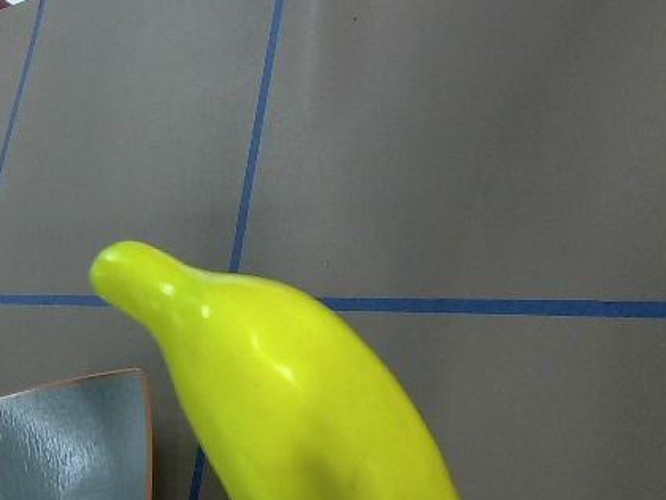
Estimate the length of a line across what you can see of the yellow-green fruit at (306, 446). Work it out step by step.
Physical span ≈ 3.8 cm
Endpoints: (226, 487), (406, 396)
Span in the image = √((406 − 226)² + (487 − 396)²) = 202 px
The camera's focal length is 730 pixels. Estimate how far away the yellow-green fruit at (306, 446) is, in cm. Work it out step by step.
Distance from the camera = focal length × physical span / span in the image = 730 × 3.8 / 202 = 13.7 cm
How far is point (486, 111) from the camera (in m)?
0.528
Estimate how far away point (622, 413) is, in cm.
42.5
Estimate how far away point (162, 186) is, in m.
0.708
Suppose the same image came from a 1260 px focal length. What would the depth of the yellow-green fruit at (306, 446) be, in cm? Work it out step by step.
Distance from the camera = focal length × physical span / span in the image = 1260 × 3.8 / 202 = 23.7 cm
